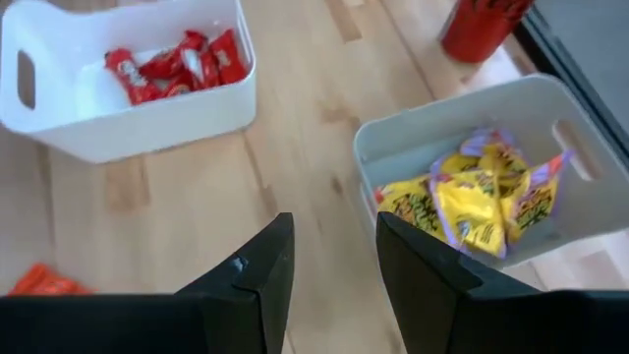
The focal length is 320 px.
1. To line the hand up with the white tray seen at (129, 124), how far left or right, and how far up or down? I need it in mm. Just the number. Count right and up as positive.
[-158, +4]
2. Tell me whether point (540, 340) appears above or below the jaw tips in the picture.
below
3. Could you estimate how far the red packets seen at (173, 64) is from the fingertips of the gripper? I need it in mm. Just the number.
299
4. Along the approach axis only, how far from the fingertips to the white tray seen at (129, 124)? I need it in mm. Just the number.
157
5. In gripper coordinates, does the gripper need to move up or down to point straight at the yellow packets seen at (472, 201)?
down
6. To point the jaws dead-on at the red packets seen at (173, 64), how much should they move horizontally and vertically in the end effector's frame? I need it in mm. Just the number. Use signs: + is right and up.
[-155, +46]
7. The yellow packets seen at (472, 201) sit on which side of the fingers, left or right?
right
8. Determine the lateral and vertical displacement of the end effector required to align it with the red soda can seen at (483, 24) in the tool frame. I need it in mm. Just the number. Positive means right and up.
[+157, +85]
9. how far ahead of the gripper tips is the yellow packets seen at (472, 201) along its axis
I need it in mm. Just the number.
138
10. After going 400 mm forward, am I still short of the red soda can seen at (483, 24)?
no
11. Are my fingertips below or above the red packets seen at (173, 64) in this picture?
below
